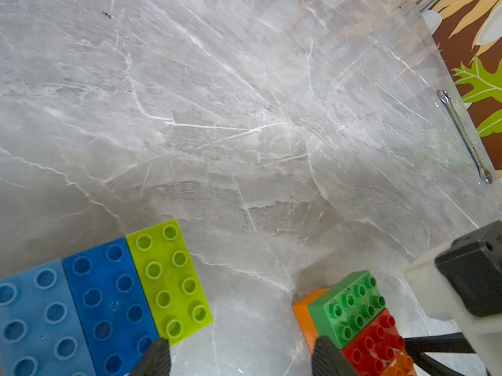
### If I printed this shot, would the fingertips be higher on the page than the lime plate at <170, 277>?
no

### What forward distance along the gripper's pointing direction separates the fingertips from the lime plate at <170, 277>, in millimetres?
63

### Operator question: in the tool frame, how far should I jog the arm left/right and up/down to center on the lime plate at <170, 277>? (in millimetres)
42 left, 26 down

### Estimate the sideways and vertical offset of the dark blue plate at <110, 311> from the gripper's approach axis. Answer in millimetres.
68 left, 26 down

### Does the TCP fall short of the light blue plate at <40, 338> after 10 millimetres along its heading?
yes

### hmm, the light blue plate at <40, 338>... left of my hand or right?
left

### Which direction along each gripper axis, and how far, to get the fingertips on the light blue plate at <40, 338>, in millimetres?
92 left, 23 down, 24 forward

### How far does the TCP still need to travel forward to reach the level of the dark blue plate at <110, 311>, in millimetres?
40

